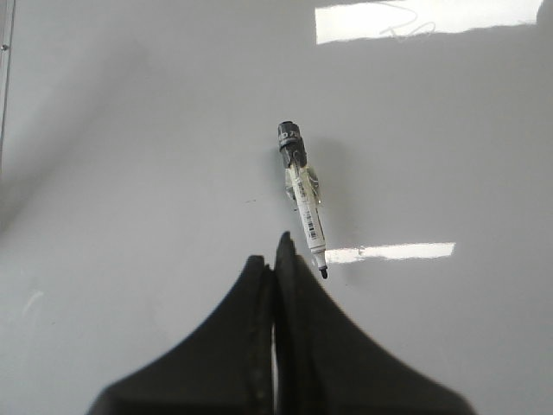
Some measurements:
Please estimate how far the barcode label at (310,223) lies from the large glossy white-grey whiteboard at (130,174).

approx 17.3 centimeters

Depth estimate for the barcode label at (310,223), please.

Estimated at 34.8 centimeters.

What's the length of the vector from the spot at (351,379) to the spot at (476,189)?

About 35.7 centimeters, straight-line.

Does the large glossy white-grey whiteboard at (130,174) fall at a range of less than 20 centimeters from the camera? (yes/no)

No.

